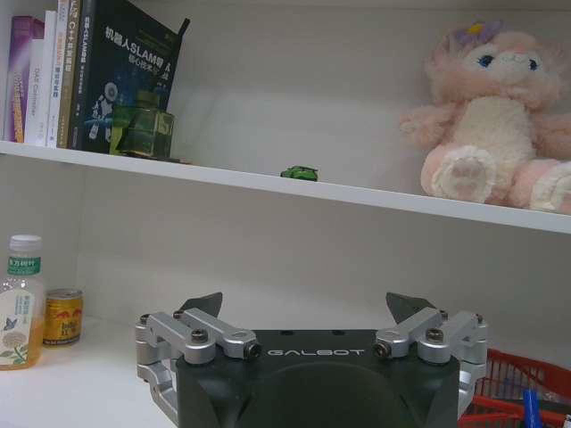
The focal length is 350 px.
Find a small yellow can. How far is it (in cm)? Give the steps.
Pixel: (64, 305)
Endpoints: (61, 345), (66, 288)
Span in the image = √((66 − 61)² + (345 − 288)²) = 57 px
Physical span ≈ 9.9 cm
Distance = focal length × physical span ÷ span in the image = 350 × 9.9 ÷ 57 = 60.8 cm
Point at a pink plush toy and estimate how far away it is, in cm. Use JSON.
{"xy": [491, 137], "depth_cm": 44.5}
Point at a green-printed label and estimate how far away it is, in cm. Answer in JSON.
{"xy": [22, 267], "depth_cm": 53.3}
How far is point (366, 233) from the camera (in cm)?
62.8
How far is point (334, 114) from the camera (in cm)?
63.0
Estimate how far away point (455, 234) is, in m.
0.595
